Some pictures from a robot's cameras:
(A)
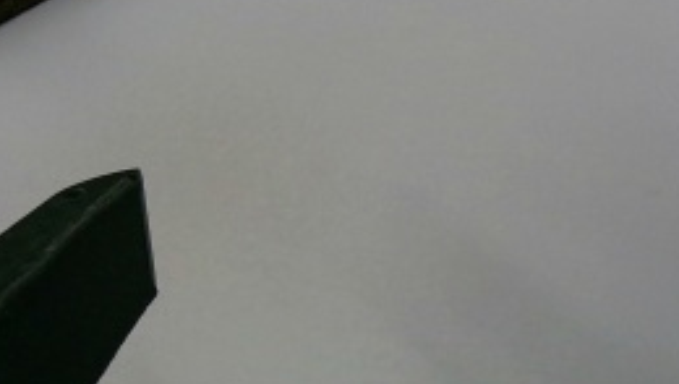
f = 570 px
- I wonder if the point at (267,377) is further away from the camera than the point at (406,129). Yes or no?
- no
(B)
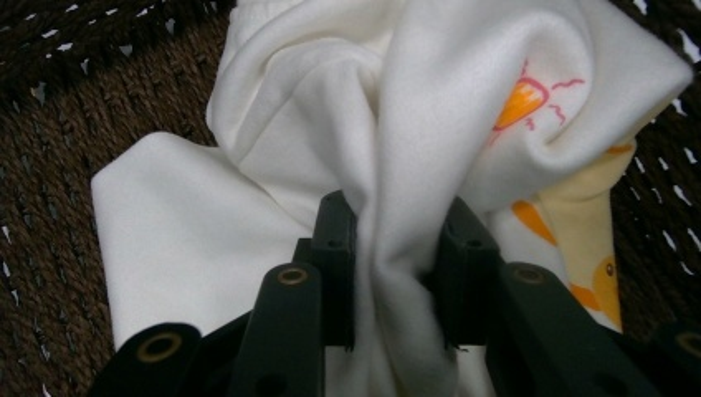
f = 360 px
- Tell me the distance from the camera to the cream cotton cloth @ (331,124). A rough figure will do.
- 9 cm
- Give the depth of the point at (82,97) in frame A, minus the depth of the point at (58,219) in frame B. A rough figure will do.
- 18 cm
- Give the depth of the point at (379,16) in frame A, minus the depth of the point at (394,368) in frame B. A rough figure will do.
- 23 cm
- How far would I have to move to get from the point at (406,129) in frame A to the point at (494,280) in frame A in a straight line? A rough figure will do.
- 9 cm
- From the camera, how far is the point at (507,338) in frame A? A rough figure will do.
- 19 cm
